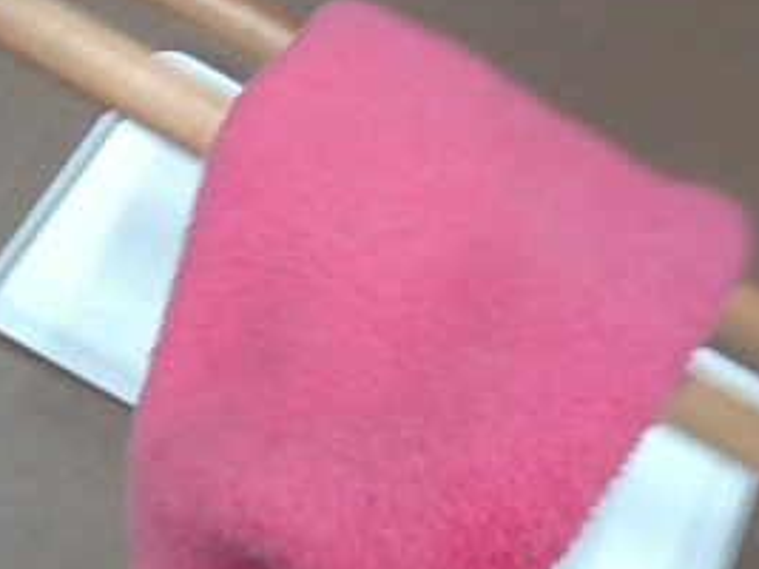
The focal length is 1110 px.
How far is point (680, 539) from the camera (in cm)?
35.4
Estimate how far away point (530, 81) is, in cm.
40.2
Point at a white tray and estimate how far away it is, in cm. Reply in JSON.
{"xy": [78, 285], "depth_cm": 33.2}
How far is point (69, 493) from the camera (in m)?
0.312
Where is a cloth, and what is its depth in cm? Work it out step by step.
Pixel: (444, 300)
Opposite edges: (183, 265), (594, 497)
Apparent size = √((594 − 183)² + (497 − 265)²) = 472 px
True size ≈ 6.7 cm
Depth = focal length × true size / apparent size = 1110 × 6.7 / 472 = 15.8 cm
